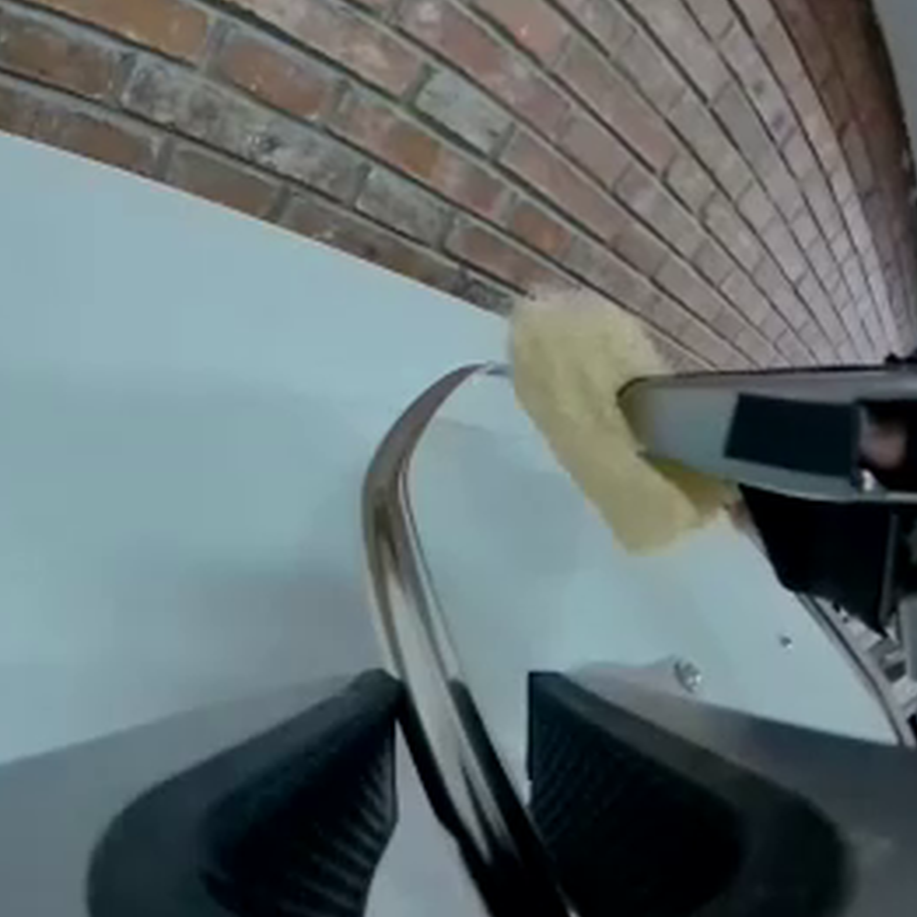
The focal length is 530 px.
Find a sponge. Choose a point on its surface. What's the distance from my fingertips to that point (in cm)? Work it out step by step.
Where the fingertips would meet: pixel (492, 660), depth ≈ 11.0 cm
Sponge: pixel (589, 414), depth ≈ 17.2 cm
Ahead = object depth − fingertip depth = 17.2 − 11.0 = 6.2 cm
Right of the fingertips ≈ 3.7 cm
Down from the fingertips ≈ -5.4 cm
Straight-line distance = √(ahead² + right² + down²) = √(6.2² + 3.7² + (-5.4)²) = 9.0 cm
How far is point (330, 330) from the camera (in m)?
0.34
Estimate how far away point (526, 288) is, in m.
0.73
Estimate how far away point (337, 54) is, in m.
0.43
